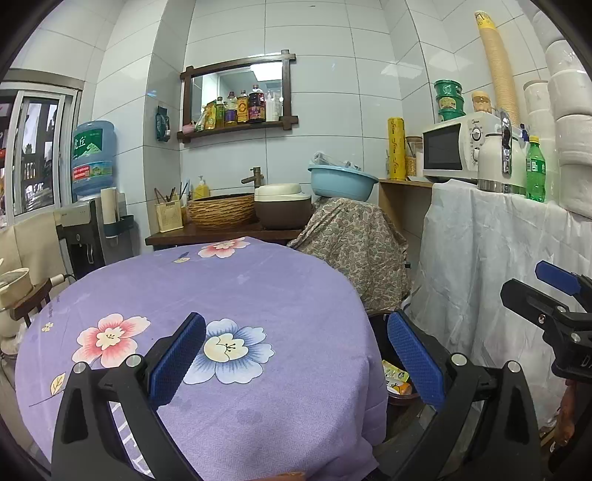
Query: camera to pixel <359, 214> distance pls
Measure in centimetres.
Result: 92.0 cm
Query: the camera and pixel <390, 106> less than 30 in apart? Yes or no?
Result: no
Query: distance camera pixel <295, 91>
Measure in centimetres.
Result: 115.6 cm
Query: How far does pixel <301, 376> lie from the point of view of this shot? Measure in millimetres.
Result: 233 mm
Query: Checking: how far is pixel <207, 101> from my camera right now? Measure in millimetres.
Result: 1174 mm
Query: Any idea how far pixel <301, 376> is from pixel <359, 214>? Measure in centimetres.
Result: 78.9 cm
